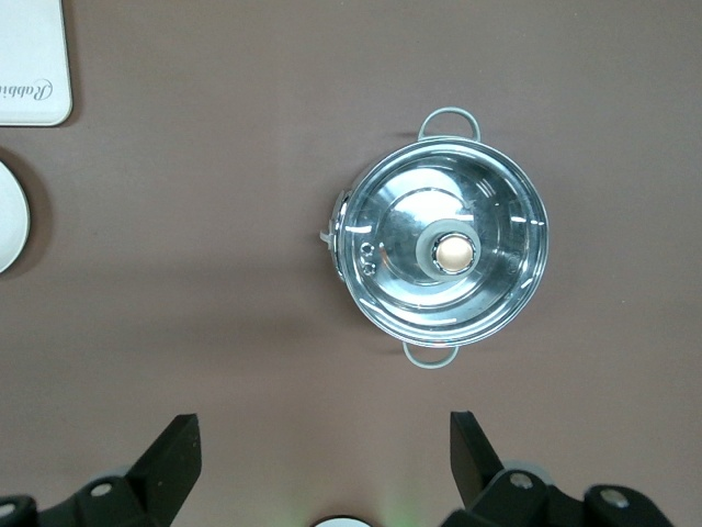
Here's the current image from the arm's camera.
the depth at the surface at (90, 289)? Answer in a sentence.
Along the camera's viewing axis, the surface at (90, 289) is 62 centimeters out.
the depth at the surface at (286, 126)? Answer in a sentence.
Along the camera's viewing axis, the surface at (286, 126) is 59 centimeters out.
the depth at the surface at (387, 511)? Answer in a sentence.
Along the camera's viewing axis, the surface at (387, 511) is 69 centimeters out.
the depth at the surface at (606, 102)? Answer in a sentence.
Along the camera's viewing axis, the surface at (606, 102) is 58 centimeters out.
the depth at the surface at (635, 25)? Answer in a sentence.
Along the camera's viewing axis, the surface at (635, 25) is 57 centimeters out.
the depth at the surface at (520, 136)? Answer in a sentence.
Along the camera's viewing axis, the surface at (520, 136) is 59 centimeters out.
